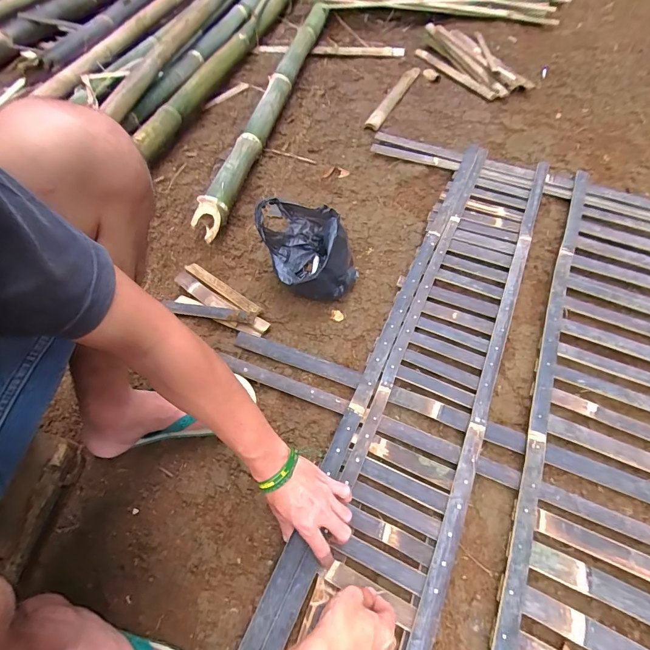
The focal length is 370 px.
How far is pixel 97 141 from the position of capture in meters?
0.314

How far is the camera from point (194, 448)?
0.622 m

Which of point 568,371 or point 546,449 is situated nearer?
point 546,449

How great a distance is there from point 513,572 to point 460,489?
4.46 inches

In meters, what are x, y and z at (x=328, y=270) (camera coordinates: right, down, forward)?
(0.007, -0.102, 0.693)

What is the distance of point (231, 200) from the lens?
2.911 feet

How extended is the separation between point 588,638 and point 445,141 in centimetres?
106.8

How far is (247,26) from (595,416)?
1.621 meters

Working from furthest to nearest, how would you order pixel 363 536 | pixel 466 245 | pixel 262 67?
pixel 262 67 → pixel 466 245 → pixel 363 536

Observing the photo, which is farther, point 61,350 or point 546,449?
point 546,449

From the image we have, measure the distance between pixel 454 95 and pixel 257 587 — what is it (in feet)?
4.532

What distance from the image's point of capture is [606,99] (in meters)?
1.169

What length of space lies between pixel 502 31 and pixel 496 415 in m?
1.486

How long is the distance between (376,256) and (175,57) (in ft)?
3.309

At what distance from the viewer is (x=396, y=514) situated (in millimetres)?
547

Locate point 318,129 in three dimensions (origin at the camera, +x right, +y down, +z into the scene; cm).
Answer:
(-1.9, -59.4, 113.6)

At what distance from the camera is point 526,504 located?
53.8 cm

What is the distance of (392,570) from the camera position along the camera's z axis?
0.507 meters

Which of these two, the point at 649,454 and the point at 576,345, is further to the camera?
the point at 576,345

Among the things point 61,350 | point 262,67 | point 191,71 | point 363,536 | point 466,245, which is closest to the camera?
point 61,350

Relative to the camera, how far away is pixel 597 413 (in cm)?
62.5

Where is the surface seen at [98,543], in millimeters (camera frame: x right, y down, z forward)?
(-331, 319, 548)

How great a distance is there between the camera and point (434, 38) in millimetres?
1353
